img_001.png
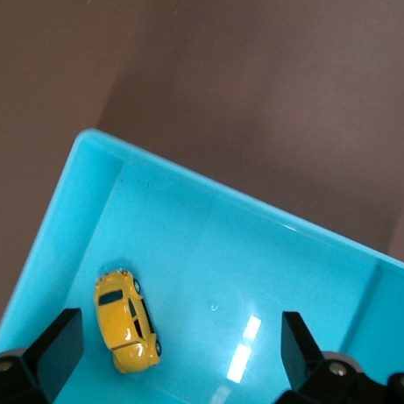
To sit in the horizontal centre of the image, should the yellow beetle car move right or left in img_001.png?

right

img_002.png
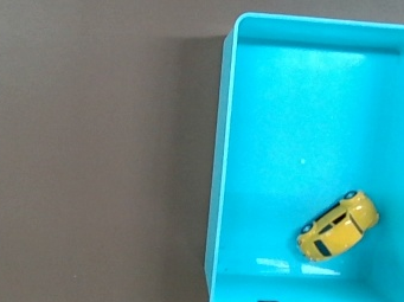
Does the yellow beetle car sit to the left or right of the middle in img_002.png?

right

